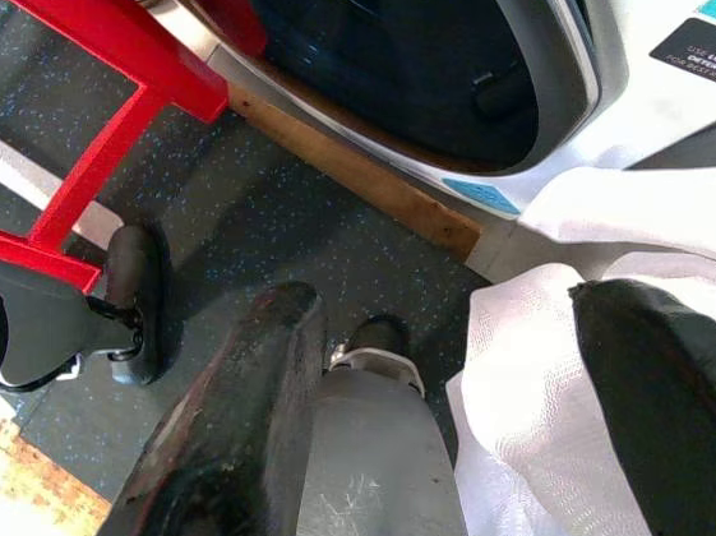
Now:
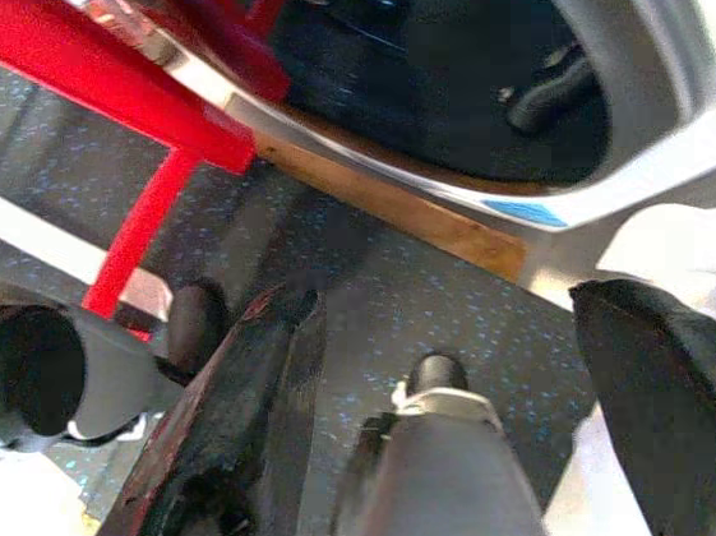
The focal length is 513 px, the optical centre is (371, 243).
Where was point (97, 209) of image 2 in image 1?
[61, 140]
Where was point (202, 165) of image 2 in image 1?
[171, 109]
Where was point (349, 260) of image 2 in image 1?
[306, 221]
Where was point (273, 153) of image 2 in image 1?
[246, 108]
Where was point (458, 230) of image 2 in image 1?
[418, 206]
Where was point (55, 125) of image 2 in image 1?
[28, 50]
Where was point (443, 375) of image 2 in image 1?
[381, 343]
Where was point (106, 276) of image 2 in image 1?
[61, 203]
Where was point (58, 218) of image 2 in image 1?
[21, 144]
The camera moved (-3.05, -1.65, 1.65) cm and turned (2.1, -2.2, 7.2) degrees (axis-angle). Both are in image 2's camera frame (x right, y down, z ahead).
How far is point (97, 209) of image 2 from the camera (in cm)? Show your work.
Same point in image 1: (61, 140)
Lens distortion: small
With the camera's turn undone = (61, 140) rotated by (-2.1, 2.2, -7.2) degrees = (80, 199)
Disparity in x = 80 - 97 = -17 px
Pixels from centre = 80 - 371 = -291 px
Depth = (focal length * move right - pixels from centre * move ahead) / disparity = (513 * (-3.05) - (-291) * 1.65) / (-17) = (-1564.65 - (-480.15)) / (-17) = -1084.5 / (-17) = 63.8 cm
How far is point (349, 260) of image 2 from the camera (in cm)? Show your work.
Same point in image 1: (306, 221)
Lens distortion: small
With the camera's turn undone = (306, 221) rotated by (-2.1, 2.2, -7.2) degrees = (325, 247)
Disparity in x = 325 - 349 = -24 px
Pixels from centre = 325 - 371 = -46 px
Depth = (focal length * move right - pixels from centre * move ahead) / disparity = (513 * (-3.05) - (-46) * 1.65) / (-24) = (-1564.65 - (-75.9)) / (-24) = -1488.75 / (-24) = 62.0 cm
